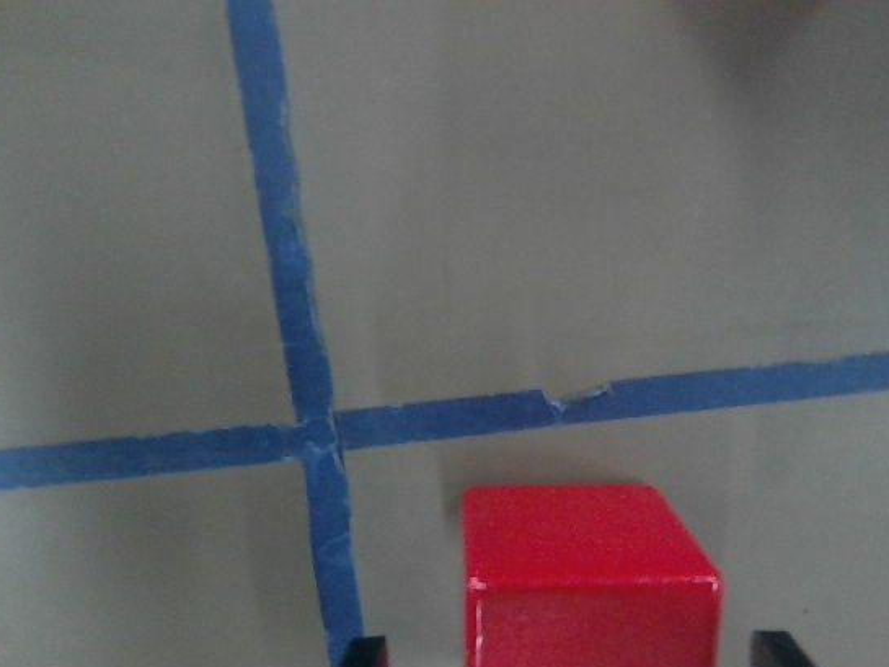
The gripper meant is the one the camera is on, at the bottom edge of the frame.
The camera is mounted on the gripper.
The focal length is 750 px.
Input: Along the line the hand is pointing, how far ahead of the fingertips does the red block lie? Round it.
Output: 0.01 m
